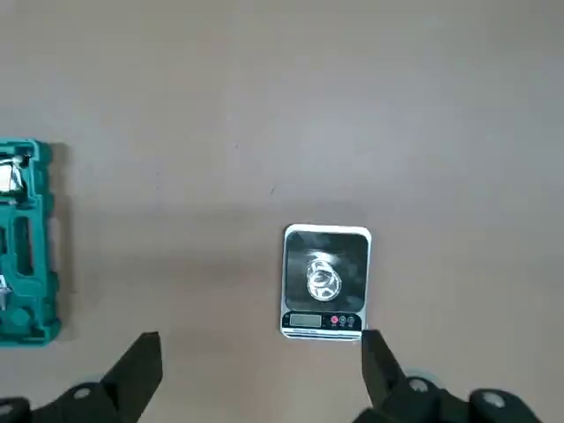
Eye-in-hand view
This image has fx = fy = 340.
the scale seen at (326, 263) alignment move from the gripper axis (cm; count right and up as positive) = (8.0, -7.9)
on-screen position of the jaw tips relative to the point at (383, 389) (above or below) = above
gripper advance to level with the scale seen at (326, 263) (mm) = 414
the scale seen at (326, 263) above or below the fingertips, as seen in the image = above
